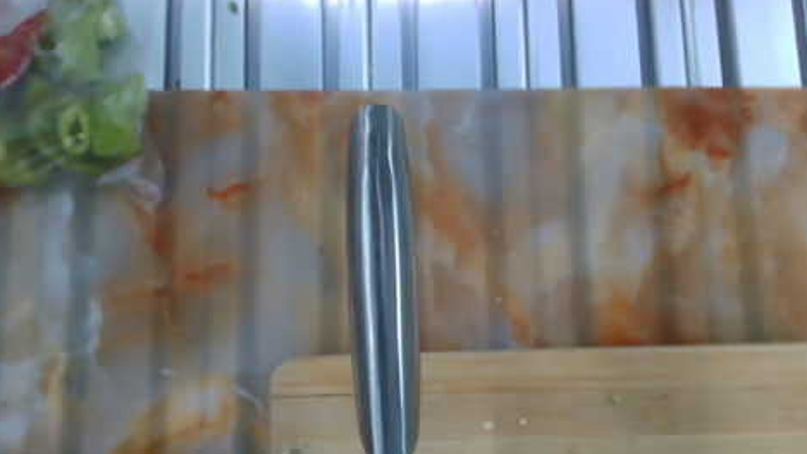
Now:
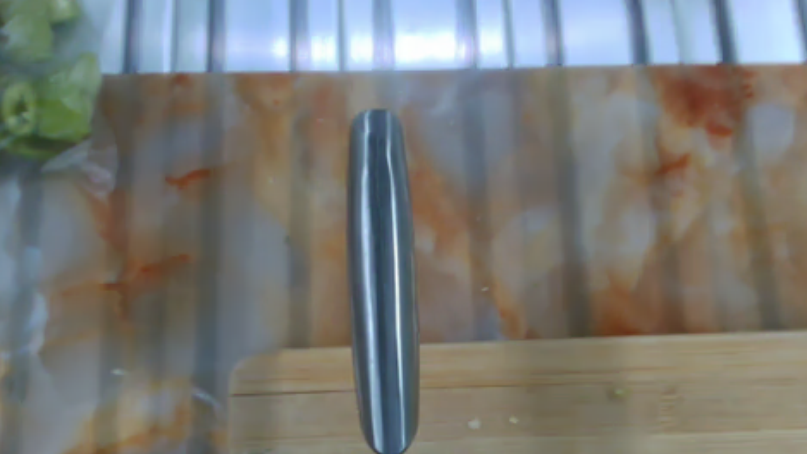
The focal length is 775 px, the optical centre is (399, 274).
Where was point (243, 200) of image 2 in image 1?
[279, 213]
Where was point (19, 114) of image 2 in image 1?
[75, 135]
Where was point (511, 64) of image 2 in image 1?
[529, 85]
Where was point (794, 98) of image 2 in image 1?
[788, 122]
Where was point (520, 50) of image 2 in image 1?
[538, 72]
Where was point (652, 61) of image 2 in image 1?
[661, 83]
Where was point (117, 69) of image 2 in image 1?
[161, 86]
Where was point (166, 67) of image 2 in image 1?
[207, 85]
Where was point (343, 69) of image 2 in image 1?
[371, 88]
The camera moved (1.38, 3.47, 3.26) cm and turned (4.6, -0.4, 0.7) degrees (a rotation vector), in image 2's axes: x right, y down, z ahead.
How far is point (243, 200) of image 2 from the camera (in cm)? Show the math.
In image 1: (279, 213)
Lens distortion: small
Corrected for the turn = (279, 213) rotated by (-4.6, 0.4, -0.7) degrees = (285, 277)
Parallax in y = 277 - 200 = 77 px
Pixels from centre = 277 - 274 = 3 px
Depth = (focal length * move down - pixels from centre * move ahead) / parallax = (775 * 3.47 - 3 * 3.26) / 77 = (2689.25 - 9.78) / 77 = 2679.47 / 77 = 34.8 cm
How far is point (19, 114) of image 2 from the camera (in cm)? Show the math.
In image 1: (75, 135)
Lens distortion: small
Corrected for the turn = (75, 135) rotated by (-4.6, 0.4, -0.7) degrees = (84, 203)
Parallax in y = 203 - 114 = 89 px
Pixels from centre = 203 - 274 = -71 px
Depth = (focal length * move down - pixels from centre * move ahead) / parallax = (775 * 3.47 - (-71) * 3.26) / 89 = (2689.25 - (-231.46)) / 89 = 2920.71 / 89 = 32.8 cm
